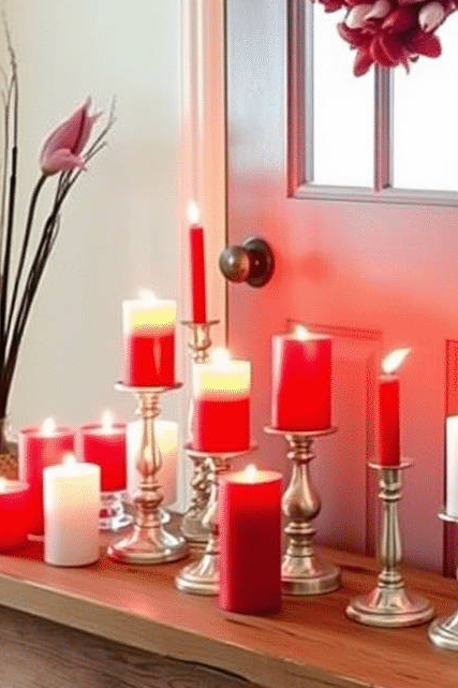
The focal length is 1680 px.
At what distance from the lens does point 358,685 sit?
1.88 m

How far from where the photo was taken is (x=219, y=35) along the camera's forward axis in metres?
2.67

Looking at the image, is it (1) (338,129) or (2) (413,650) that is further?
(1) (338,129)

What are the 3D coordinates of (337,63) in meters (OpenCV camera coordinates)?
(0.16, -0.42, 2.49)

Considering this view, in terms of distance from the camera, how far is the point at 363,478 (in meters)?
2.50

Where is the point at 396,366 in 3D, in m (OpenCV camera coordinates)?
(0.21, 0.03, 2.12)

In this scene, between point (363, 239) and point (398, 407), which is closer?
point (398, 407)

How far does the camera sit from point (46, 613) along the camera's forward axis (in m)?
2.27

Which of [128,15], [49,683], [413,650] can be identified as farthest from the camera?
[128,15]

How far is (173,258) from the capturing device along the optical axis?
9.36ft

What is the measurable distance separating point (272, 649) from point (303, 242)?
0.77m

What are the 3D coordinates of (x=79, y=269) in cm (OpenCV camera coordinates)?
(-27, -13, 307)

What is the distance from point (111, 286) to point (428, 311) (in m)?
0.79

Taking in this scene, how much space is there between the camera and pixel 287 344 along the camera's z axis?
221 centimetres

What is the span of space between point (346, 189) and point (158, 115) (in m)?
0.48

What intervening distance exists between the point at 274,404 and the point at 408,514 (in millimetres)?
273

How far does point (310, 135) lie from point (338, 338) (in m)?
0.31

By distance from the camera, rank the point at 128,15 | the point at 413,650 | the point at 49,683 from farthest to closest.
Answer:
the point at 128,15 > the point at 49,683 > the point at 413,650

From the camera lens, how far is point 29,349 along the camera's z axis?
322cm

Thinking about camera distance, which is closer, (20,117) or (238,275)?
(238,275)

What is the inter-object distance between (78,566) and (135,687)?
0.21 metres

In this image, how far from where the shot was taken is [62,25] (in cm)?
304

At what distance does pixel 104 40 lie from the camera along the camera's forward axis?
2.94m
